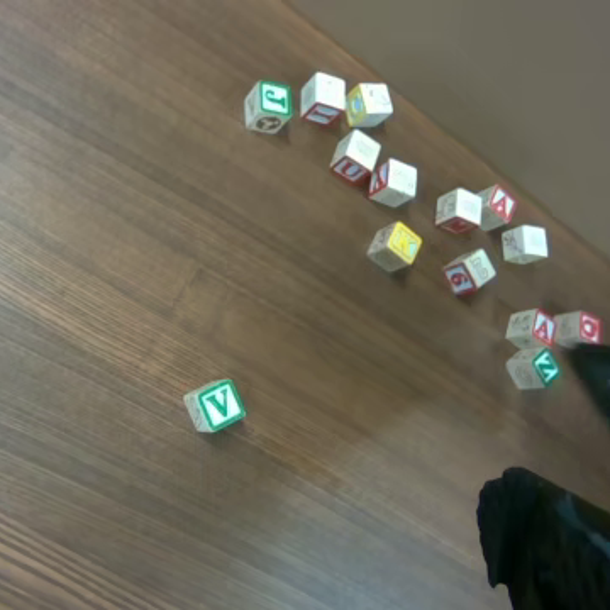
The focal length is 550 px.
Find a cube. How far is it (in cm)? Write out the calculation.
Position in the image: (214, 400)
Edges: (192, 416), (238, 395)
Size in pixels = √((238 − 192)² + (416 − 395)²) = 51 px
Real size ≈ 3.7 cm
Distance = focal length × real size ÷ size in pixels = 550 × 3.7 ÷ 51 = 39.9 cm
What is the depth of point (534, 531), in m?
0.084
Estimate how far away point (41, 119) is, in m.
0.419
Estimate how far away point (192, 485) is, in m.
0.402
